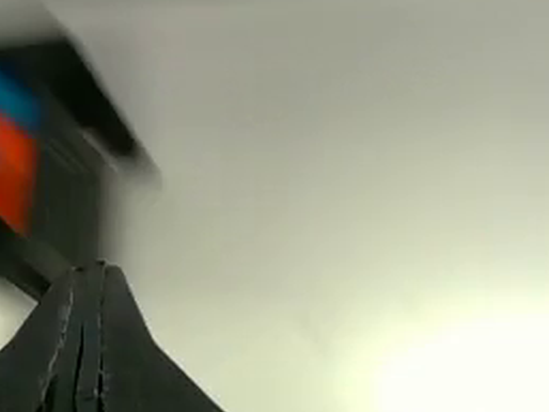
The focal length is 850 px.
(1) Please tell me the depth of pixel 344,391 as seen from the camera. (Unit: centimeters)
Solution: 36.7
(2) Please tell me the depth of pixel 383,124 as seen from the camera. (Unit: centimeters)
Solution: 41.2
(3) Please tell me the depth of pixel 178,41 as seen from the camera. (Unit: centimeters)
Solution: 44.6
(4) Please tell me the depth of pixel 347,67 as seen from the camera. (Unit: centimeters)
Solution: 42.7
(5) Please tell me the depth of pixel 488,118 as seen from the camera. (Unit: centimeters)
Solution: 40.7
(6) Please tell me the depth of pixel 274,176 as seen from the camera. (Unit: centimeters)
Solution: 40.9
